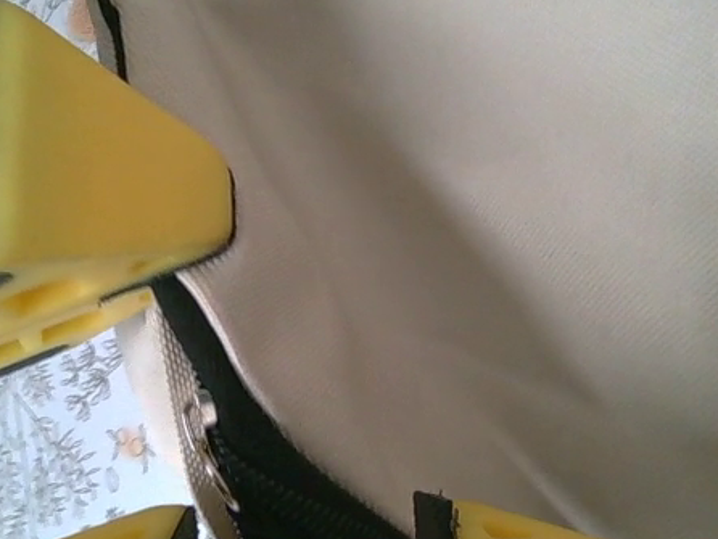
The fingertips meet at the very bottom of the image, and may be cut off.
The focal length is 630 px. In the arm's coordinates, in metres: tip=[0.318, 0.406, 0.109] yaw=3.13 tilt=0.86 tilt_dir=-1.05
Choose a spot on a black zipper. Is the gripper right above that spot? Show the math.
Black zipper: at (293, 517)
Spot straight below the gripper: (326, 529)
Offset right in the image ≈ -0.005 m
Offset up in the image ≈ 0.002 m
Image right, in the arm's axes = (cos(yaw), sin(yaw)) = (cos(3.13), sin(3.13)) = (-1.000, 0.012)
Image up, in the arm's axes = (-sin(yaw), cos(yaw)) = (-0.012, -1.000)
Move = offset right × image right + offset up × image up = -0.005 × (-1.000, 0.012) + 0.002 × (-0.012, -1.000) = (0.005, -0.002) m
Goal = tip + move = (0.318, 0.406) + (0.005, -0.002) = (0.323, 0.404) m
Length of the move = √(0.005² + (-0.002)²) = 0.005 m
Lined up (within 0.02 m)? 0.005 < 0.02, so yes
